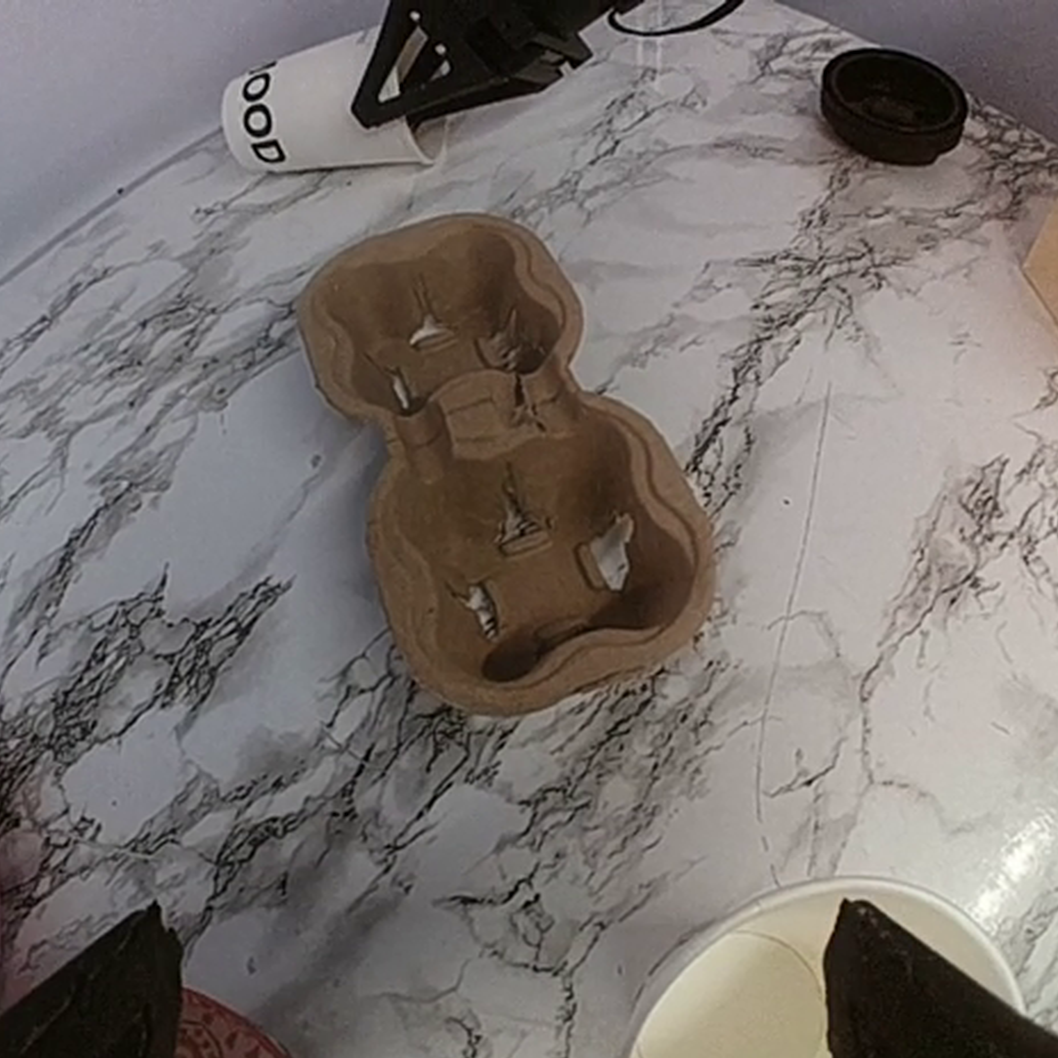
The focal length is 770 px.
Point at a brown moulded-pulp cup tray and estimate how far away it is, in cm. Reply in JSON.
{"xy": [536, 523], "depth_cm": 28.9}
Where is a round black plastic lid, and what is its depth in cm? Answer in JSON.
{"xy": [897, 108], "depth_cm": 36.7}
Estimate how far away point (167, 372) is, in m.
0.348
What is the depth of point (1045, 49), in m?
0.381
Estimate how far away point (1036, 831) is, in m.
0.219
